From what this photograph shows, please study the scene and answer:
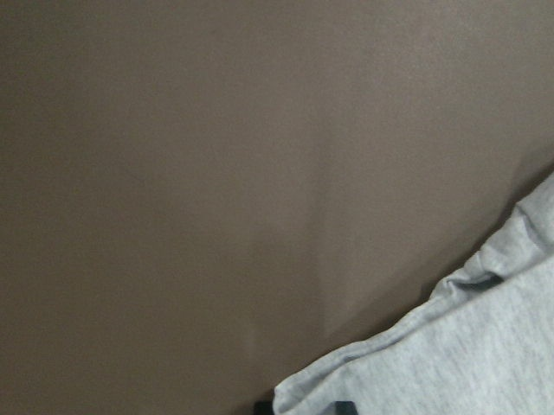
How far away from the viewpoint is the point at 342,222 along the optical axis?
16.1 centimetres

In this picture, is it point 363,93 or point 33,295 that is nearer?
point 33,295

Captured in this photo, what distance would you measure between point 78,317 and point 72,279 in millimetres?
14

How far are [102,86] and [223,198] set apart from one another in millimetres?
57

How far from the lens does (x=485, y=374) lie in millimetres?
157

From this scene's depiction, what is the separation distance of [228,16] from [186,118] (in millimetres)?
41

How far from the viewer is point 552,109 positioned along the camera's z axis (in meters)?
0.183

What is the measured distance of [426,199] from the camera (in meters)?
0.169

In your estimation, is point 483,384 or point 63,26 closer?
point 63,26

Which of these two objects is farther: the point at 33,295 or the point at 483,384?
the point at 483,384

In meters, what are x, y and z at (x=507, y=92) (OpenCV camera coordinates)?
(0.102, -0.052, 0.177)

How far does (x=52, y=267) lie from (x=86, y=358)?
3.4 centimetres

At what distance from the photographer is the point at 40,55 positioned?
13.5 centimetres

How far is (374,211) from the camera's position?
164 mm

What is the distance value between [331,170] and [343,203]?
0.046 ft

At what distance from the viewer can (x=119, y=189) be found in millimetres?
142

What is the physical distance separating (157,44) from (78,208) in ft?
0.211

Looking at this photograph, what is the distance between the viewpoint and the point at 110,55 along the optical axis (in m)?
0.140

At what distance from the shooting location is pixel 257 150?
153 millimetres

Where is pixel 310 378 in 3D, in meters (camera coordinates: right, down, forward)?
(0.012, 0.064, 0.152)

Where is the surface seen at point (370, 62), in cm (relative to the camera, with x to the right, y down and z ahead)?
(3.8, -5.9, 16.2)
